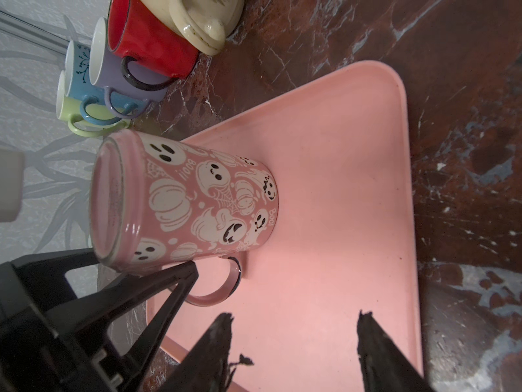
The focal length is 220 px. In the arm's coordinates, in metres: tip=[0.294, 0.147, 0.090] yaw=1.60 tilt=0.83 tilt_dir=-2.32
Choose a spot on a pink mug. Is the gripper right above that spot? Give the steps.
Pink mug: at (196, 196)
Going straight down, the gripper lands at: (361, 282)
Error right in the image ≈ -0.074 m
Error up in the image ≈ 0.054 m
Image right, in the arm's axes = (cos(yaw), sin(yaw)) = (cos(1.60), sin(1.60)) = (-0.029, 1.000)
Image up, in the arm's axes = (-sin(yaw), cos(yaw)) = (-1.000, -0.029)
Move = error right × image right + error up × image up = -0.074 × (-0.029, 1.000) + 0.054 × (-1.000, -0.029) = (-0.052, -0.076) m
Goal = tip + move = (0.294, 0.147) + (-0.052, -0.076) = (0.242, 0.071) m
Length of the move = √((-0.052)² + (-0.076)²) = 0.092 m
Lined up (within 0.02 m)? 0.092 ≥ 0.02, so no
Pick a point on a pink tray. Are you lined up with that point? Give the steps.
Pink tray: at (324, 169)
Going straight down, the gripper lands at: (361, 282)
Error right in the image ≈ -0.028 m
Error up in the image ≈ 0.079 m
Image right, in the arm's axes = (cos(yaw), sin(yaw)) = (cos(1.60), sin(1.60)) = (-0.029, 1.000)
Image up, in the arm's axes = (-sin(yaw), cos(yaw)) = (-1.000, -0.029)
Move = error right × image right + error up × image up = -0.028 × (-0.029, 1.000) + 0.079 × (-1.000, -0.029) = (-0.078, -0.030) m
Goal = tip + move = (0.294, 0.147) + (-0.078, -0.030) = (0.216, 0.117) m
Length of the move = √((-0.078)² + (-0.030)²) = 0.084 m
Lined up (within 0.02 m)? 0.084 ≥ 0.02, so no
